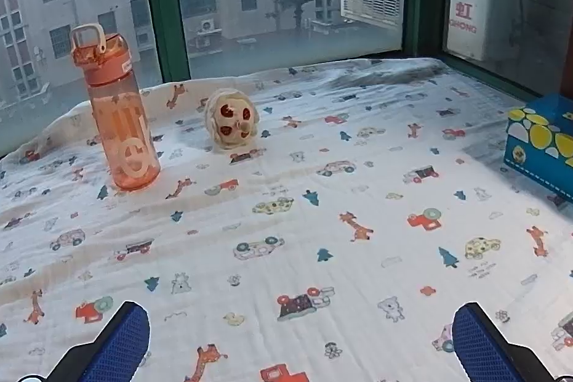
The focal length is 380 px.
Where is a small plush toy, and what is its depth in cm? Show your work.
Pixel: (231, 116)
Edges: (214, 92), (245, 142)
Size in pixels = √((245 − 214)² + (142 − 92)²) = 59 px
Real size ≈ 8.9 cm
Distance from the camera = focal length × real size ÷ size in pixels = 380 × 8.9 ÷ 59 = 57.3 cm
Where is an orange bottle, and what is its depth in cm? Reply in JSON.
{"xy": [105, 58], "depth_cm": 39.2}
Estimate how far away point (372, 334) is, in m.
0.31
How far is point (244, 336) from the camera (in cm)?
31.3
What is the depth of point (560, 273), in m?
0.33
